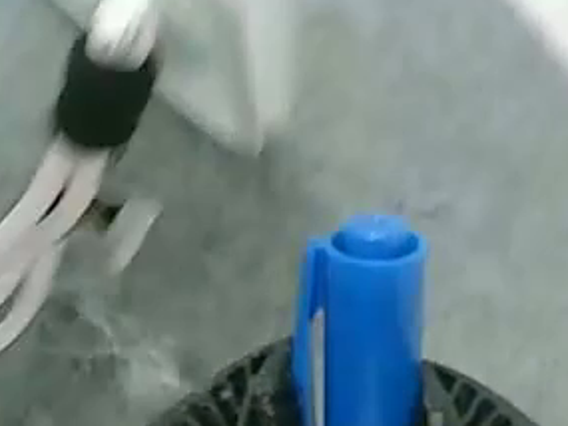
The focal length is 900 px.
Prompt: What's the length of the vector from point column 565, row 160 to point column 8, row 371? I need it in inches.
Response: 11.4

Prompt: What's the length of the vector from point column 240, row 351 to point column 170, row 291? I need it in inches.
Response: 1.3

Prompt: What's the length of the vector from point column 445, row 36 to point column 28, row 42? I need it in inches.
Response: 8.3

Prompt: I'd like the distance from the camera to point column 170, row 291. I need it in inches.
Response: 13.2

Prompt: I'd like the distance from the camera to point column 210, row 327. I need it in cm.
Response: 33.3

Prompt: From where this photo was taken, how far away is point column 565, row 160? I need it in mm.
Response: 457

